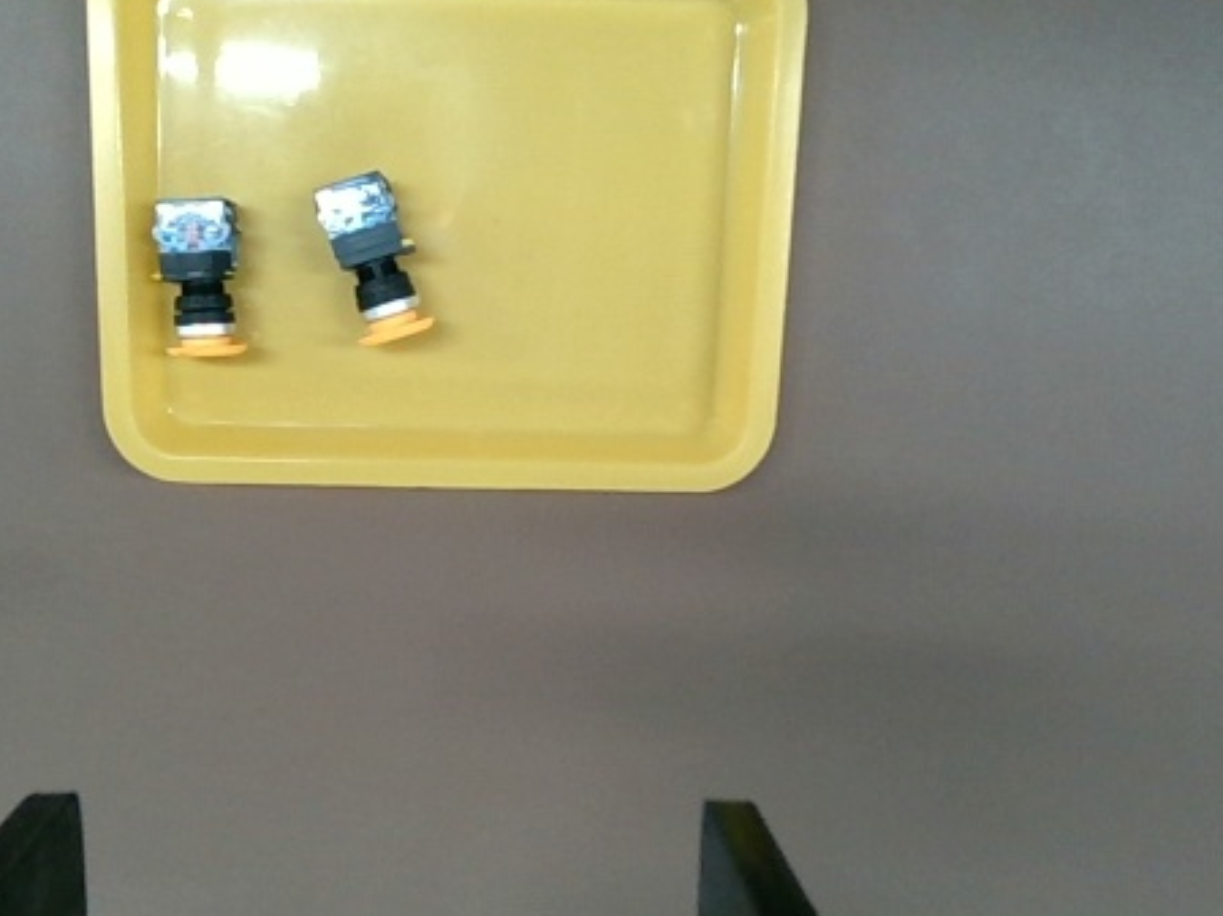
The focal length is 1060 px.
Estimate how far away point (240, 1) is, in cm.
50.6
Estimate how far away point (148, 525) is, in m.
0.554
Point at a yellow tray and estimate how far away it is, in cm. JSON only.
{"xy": [629, 194], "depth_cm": 52.8}
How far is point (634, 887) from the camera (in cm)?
59.7
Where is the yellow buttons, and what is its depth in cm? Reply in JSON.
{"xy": [202, 275], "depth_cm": 50.2}
